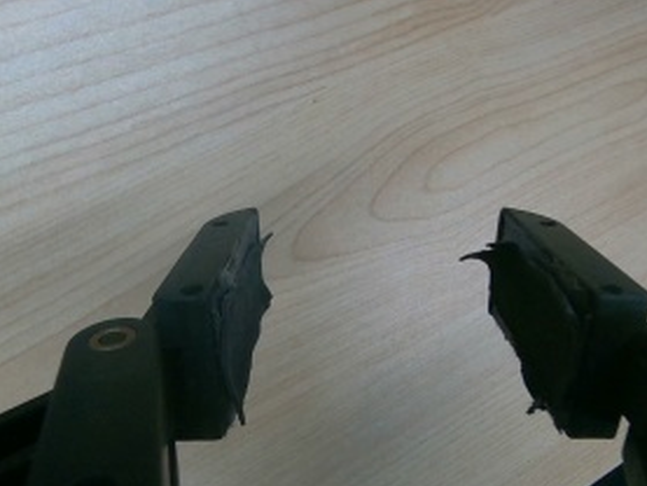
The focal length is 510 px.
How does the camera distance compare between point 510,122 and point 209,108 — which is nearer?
point 209,108

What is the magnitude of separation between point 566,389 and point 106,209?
13.6cm

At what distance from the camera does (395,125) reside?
0.176 metres

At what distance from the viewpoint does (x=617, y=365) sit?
7.6 cm

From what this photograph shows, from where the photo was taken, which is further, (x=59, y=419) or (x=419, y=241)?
(x=419, y=241)

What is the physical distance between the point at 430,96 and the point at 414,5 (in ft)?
0.105

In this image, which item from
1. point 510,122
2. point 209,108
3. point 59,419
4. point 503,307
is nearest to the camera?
point 59,419

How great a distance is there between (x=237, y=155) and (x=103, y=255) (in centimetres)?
5.2

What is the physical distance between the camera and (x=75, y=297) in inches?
6.17

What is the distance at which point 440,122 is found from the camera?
0.180 metres

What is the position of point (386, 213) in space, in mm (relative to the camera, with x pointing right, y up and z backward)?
(22, 10, -176)

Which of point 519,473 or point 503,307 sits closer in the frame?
point 503,307

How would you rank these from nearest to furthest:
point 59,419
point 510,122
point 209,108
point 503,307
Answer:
point 59,419 → point 503,307 → point 209,108 → point 510,122

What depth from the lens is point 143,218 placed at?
161 mm

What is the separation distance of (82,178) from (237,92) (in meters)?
0.055

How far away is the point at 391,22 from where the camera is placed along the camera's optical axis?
6.94 inches

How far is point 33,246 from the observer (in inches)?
6.09

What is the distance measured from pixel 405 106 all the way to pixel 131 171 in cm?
9.3

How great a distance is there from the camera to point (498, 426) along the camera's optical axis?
0.183m

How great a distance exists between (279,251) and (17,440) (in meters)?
0.104

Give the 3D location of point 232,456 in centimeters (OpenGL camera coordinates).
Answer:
(-3.0, -7.0, -16.5)

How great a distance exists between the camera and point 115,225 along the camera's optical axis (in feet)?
0.522

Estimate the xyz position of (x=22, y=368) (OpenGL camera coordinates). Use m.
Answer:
(-0.090, -0.037, -0.154)
